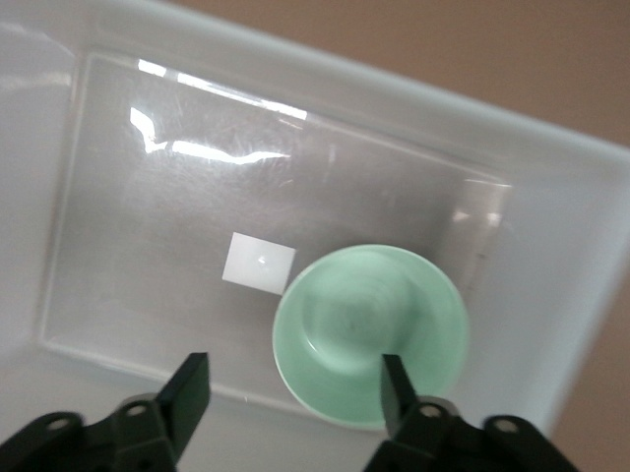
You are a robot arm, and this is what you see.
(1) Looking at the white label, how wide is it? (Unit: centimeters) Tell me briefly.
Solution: The width of the white label is 4.6cm.
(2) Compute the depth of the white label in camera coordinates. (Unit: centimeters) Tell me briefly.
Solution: Seen from the camera, the white label lies at a depth of 27.0cm.
